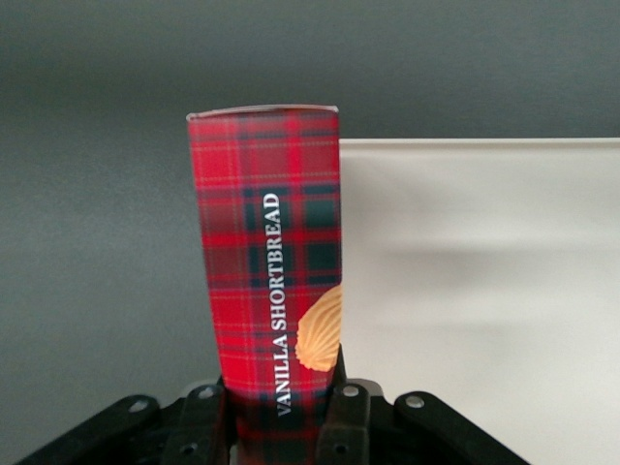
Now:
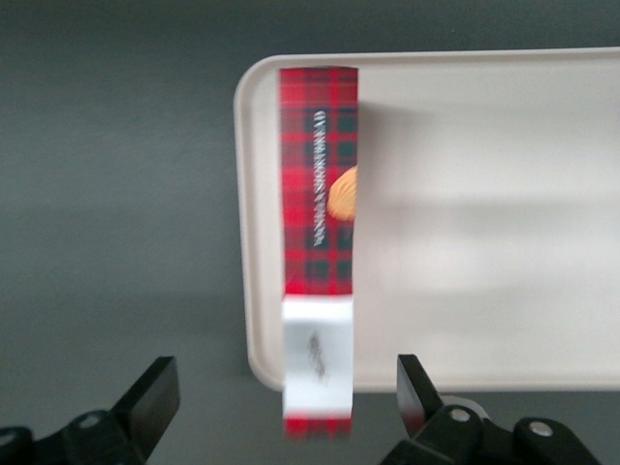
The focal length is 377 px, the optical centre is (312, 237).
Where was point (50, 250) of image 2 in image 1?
out of view
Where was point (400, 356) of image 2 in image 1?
on the gripper
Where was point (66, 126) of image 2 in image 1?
[32, 210]
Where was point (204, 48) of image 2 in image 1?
hidden
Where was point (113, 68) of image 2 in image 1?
[93, 148]
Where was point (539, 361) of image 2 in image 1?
out of view
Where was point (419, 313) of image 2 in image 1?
hidden
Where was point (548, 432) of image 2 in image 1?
on the gripper
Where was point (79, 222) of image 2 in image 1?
[38, 321]
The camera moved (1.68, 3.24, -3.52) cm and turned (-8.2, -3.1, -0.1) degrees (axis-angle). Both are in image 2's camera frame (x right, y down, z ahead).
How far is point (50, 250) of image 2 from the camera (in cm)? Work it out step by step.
Same point in image 1: out of view, so can't triangulate
Estimated depth ~ 31.4 cm
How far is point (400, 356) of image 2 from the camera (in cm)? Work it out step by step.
Same point in image 1: it moves with the camera, so can't triangulate
Estimated depth ~ 14.2 cm
